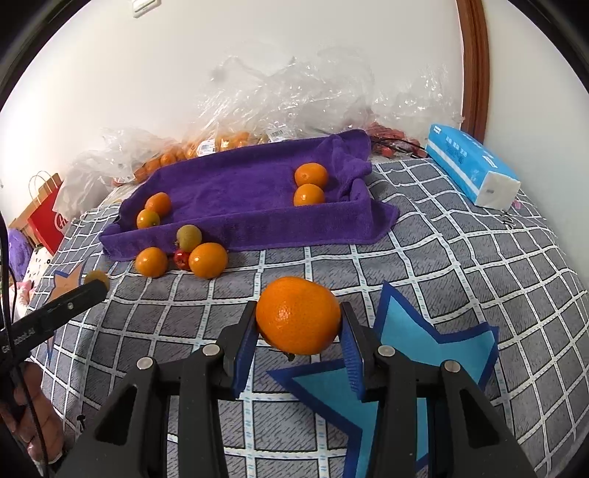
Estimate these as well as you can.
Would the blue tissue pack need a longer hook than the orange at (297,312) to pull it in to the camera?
yes

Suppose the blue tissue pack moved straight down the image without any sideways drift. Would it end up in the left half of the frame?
no

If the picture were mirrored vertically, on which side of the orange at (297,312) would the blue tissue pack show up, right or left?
right

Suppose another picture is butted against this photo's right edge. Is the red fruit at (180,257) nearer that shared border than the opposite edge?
no

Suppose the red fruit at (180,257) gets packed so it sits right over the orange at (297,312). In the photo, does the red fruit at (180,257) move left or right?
right

